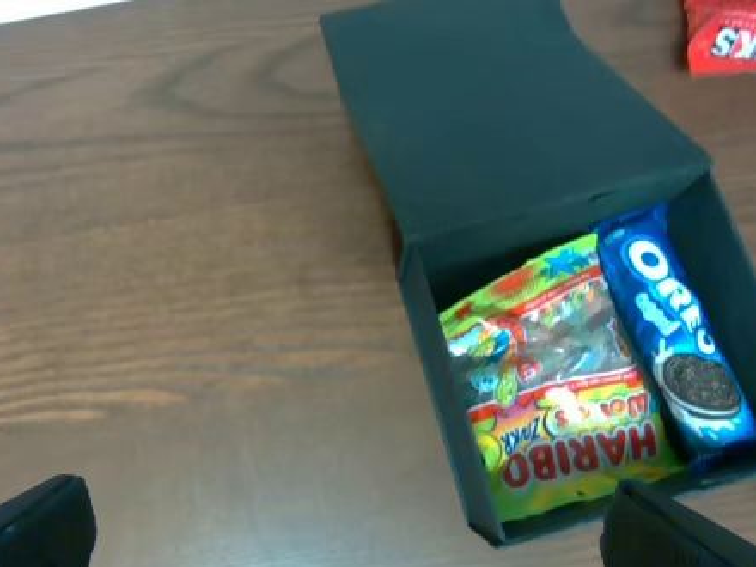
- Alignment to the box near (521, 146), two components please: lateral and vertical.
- Right 12.0 cm and up 0.5 cm.
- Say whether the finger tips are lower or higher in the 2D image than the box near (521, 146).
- Lower.
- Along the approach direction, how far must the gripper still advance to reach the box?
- Approx. 31.7 cm.
